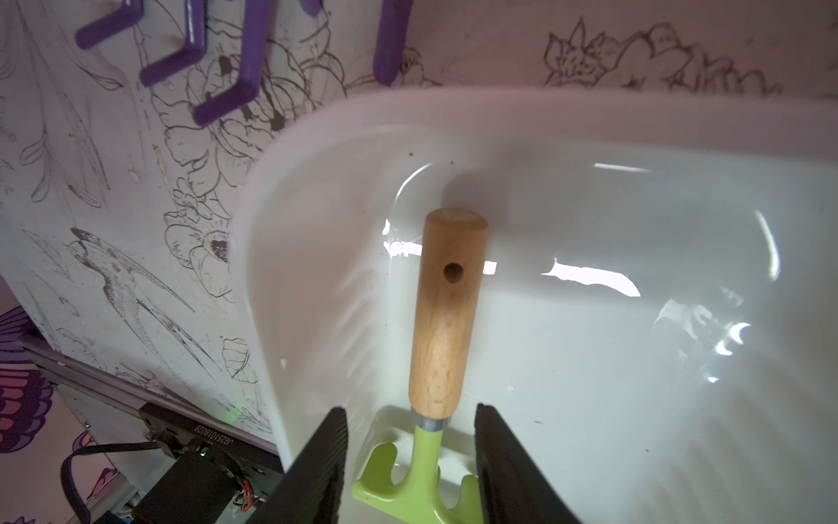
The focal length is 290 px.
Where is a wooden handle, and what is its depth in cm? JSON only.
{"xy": [455, 237], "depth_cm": 9.8}
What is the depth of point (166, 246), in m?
0.19
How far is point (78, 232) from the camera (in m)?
0.22
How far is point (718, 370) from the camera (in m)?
0.11
